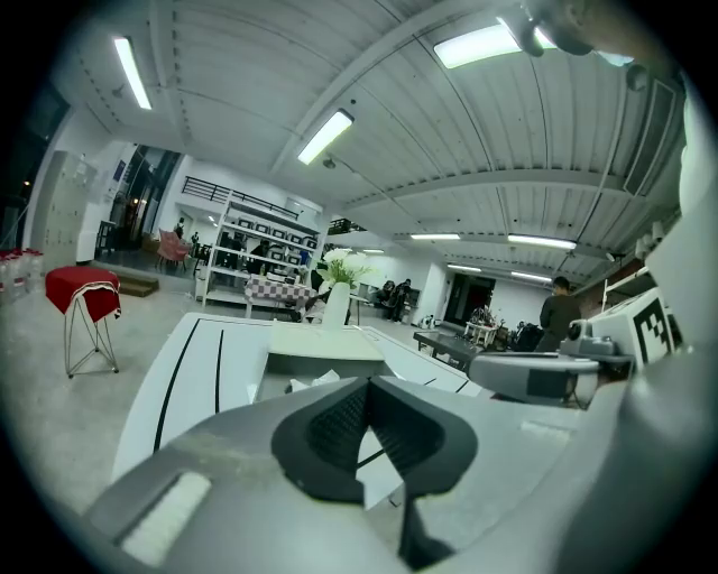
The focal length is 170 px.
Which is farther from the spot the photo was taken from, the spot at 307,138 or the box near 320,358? spot at 307,138
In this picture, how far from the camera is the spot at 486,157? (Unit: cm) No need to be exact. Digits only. 131
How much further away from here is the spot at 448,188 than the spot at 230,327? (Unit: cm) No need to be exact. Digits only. 149
